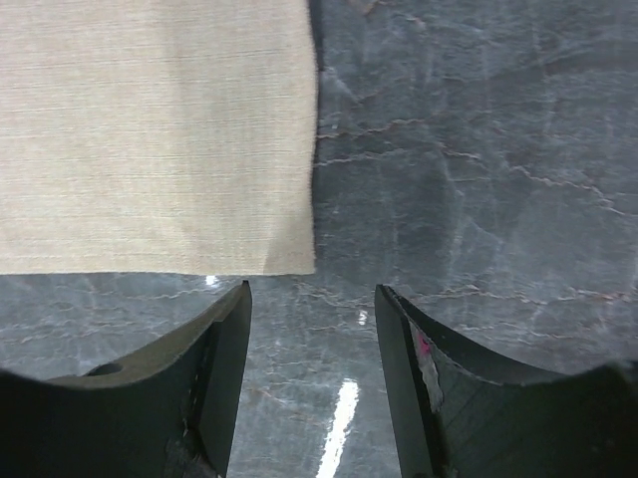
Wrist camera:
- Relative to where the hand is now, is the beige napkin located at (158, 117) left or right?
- My answer: left.
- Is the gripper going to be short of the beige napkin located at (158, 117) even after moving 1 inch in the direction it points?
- yes
